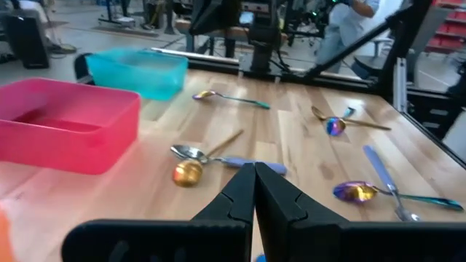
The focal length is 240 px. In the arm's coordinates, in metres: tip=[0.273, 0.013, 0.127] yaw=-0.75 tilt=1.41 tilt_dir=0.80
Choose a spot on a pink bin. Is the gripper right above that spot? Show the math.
Pink bin: pixel (68, 121)
Spot straight below the gripper: below the picture
Gap right in the picture ≈ -0.278 m
Gap up in the picture ≈ 0.265 m
Picture right, in the arm's axes = (cos(yaw), sin(yaw)) = (cos(-0.75), sin(-0.75)) = (0.732, -0.682)
Picture up, in the arm's axes = (-sin(yaw), cos(yaw)) = (0.682, 0.732)
Move = gap right · picture right + gap up · picture up = -0.278 · (0.732, -0.682) + 0.265 · (0.682, 0.732) = (-0.023, 0.384) m
New position = tip + move = (0.273, 0.013) + (-0.023, 0.384) = (0.250, 0.397) m
Distance to move = √((-0.023)² + 0.384²) = 0.385 m
Lined up (within 0.02 m)? 0.385 ≥ 0.02, so no
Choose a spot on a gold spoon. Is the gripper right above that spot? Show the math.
Gold spoon: pixel (186, 175)
Spot straight below the gripper: below the picture
Gap right in the picture ≈ -0.059 m
Gap up in the picture ≈ 0.149 m
Picture right, in the arm's axes = (cos(yaw), sin(yaw)) = (cos(-0.75), sin(-0.75)) = (0.732, -0.682)
Picture up, in the arm's axes = (-sin(yaw), cos(yaw)) = (0.682, 0.732)
Move = gap right · picture right + gap up · picture up = -0.059 · (0.732, -0.682) + 0.149 · (0.682, 0.732) = (0.058, 0.149) m
New position = tip + move = (0.273, 0.013) + (0.058, 0.149) = (0.331, 0.162) m
Distance to move = √(0.058² + 0.149²) = 0.160 m
Lined up (within 0.02 m)? 0.160 ≥ 0.02, so no
